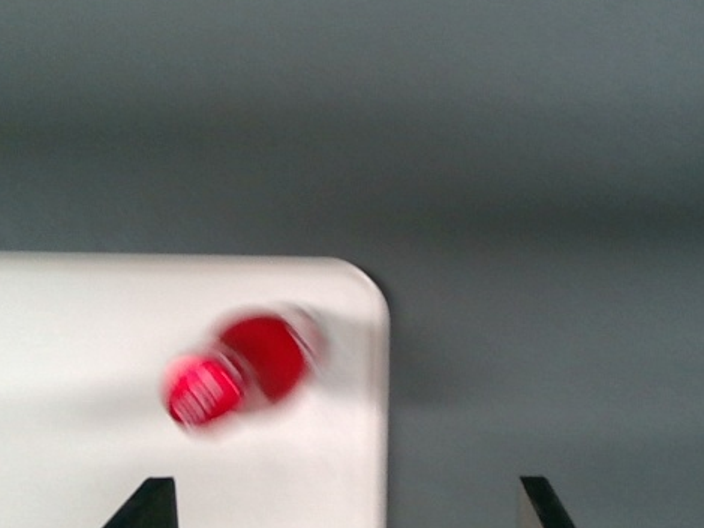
fingertip centering move for the bottle at pixel 261,356 - 1.9 in to the left, 0.1 in up
the bottle at pixel 261,356 depth along approach from the jaw tips - 5.4 in
